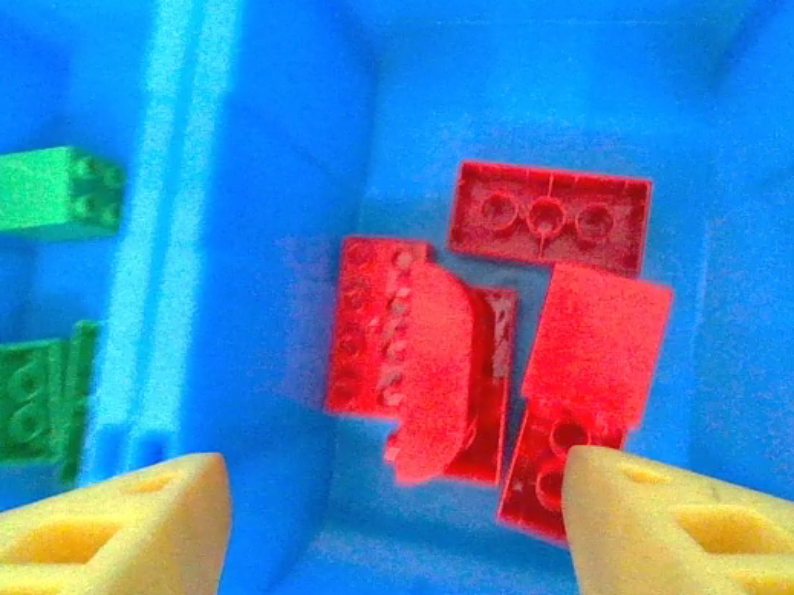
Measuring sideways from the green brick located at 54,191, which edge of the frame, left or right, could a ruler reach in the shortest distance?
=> Left.
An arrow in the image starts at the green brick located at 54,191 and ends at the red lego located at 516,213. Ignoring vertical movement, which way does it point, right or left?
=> Right.
